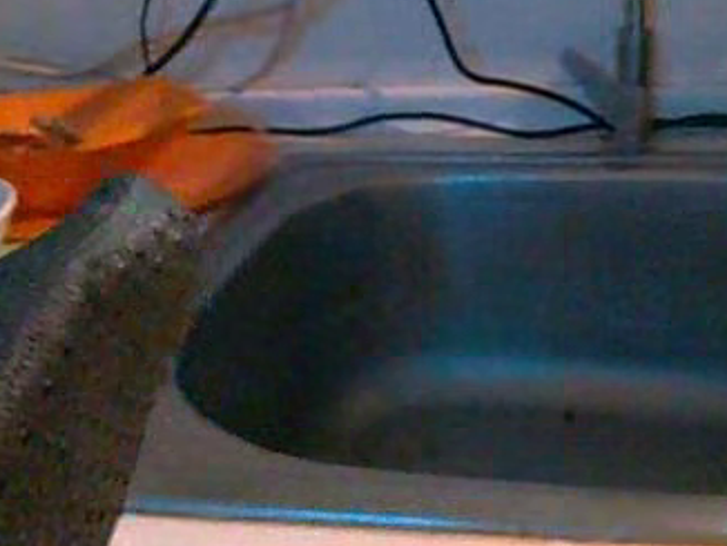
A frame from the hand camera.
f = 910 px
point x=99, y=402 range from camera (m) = 0.079
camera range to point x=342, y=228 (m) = 0.597
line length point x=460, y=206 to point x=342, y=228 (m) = 0.083
